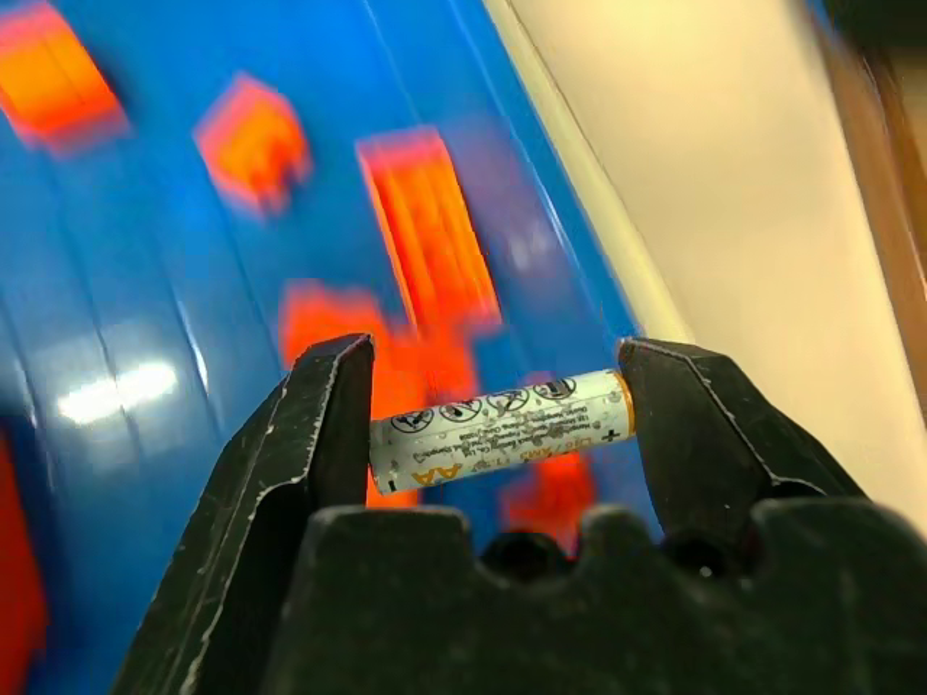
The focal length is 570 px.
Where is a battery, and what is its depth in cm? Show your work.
Location: (500, 426)
Edges: (492, 394), (509, 467)
Apparent size = √((509 − 492)² + (467 − 394)²) = 75 px
Actual size ≈ 1.3 cm
Distance from the camera = focal length × actual size ÷ apparent size = 570 × 1.3 ÷ 75 = 9.9 cm
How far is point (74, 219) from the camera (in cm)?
18.4
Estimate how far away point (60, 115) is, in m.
0.187
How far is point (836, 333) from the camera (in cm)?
23.4
